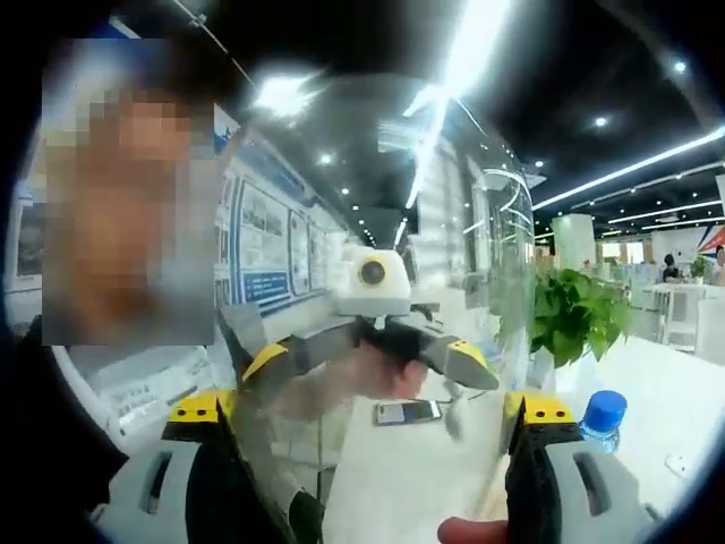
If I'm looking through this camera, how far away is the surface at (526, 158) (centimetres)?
264.1 centimetres

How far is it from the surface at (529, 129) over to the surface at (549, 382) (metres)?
3.043 metres

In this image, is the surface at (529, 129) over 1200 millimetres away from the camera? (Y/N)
Y

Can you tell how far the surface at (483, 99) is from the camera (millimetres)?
1819 millimetres

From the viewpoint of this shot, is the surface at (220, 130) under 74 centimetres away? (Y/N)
N

